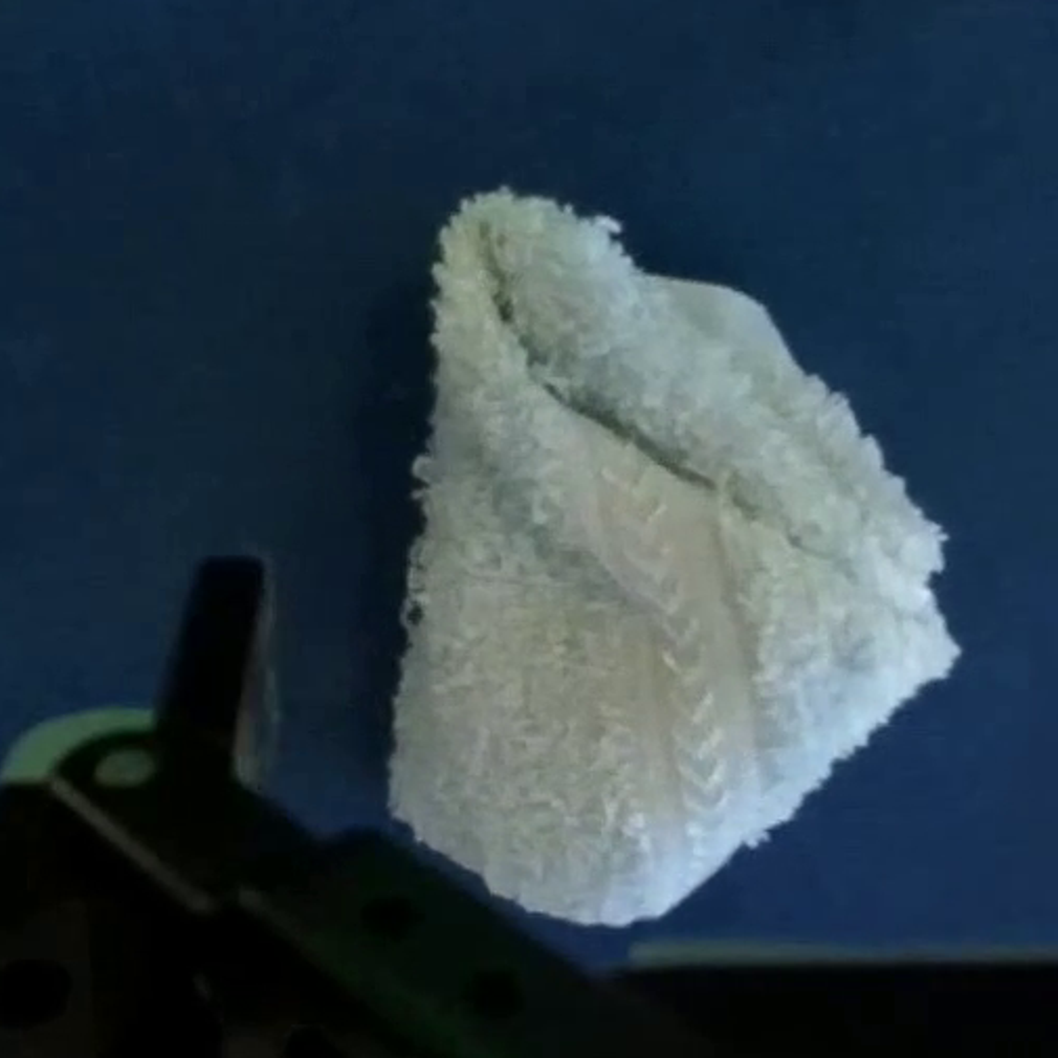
Side to side, the width of the white towel at <642, 654> is about 8 cm.
The depth of the white towel at <642, 654> is 22 cm.
